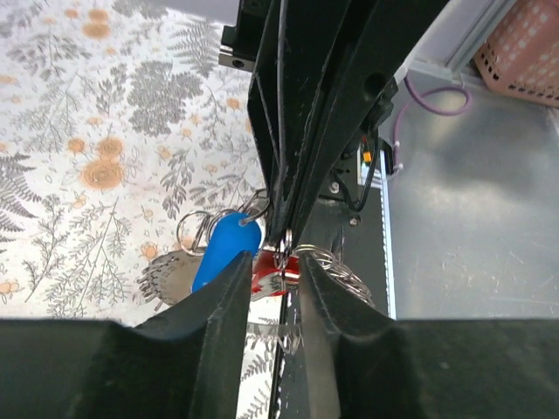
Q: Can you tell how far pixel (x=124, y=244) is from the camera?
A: About 14.5 in.
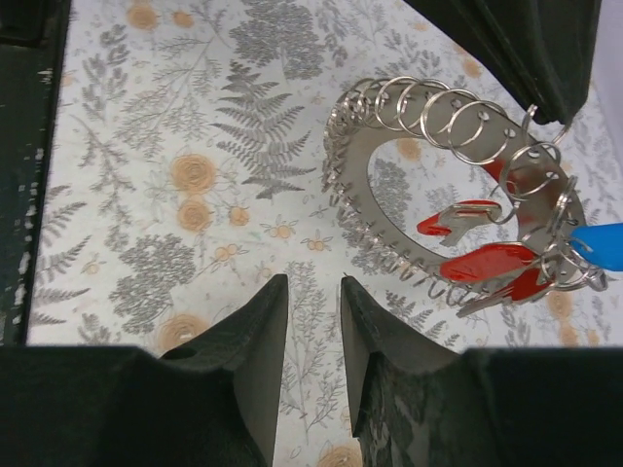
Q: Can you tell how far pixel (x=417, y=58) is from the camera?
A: About 18.9 in.
